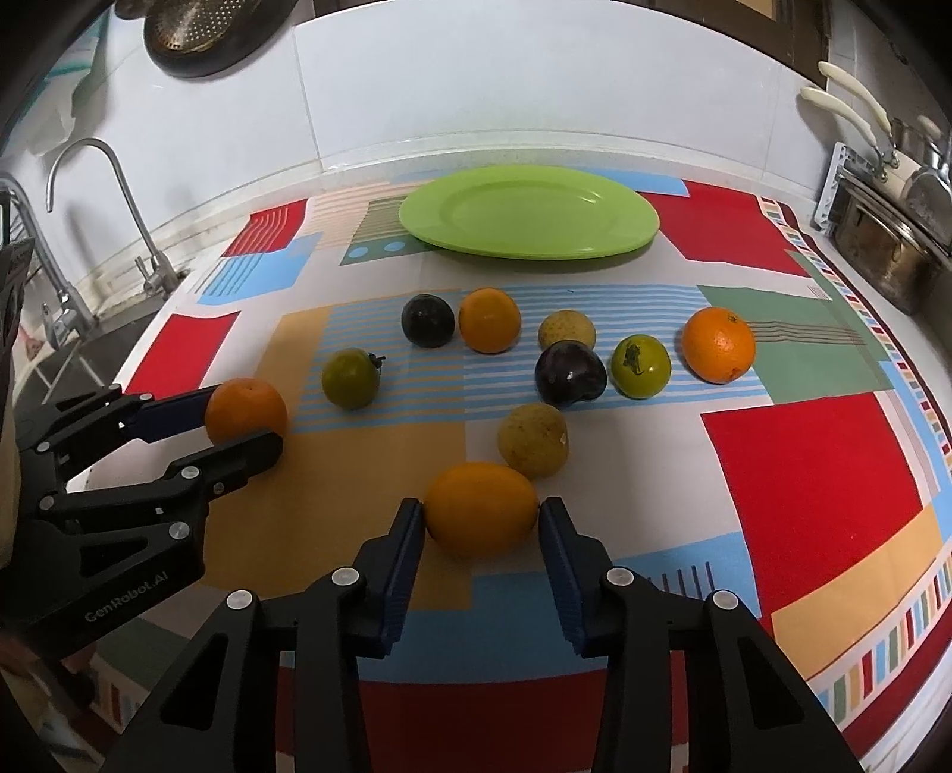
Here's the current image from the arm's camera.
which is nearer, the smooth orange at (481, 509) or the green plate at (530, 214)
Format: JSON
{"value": "smooth orange"}
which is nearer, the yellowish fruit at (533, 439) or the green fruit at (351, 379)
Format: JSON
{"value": "yellowish fruit"}
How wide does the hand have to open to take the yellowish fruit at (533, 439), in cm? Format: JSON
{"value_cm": 2.6}
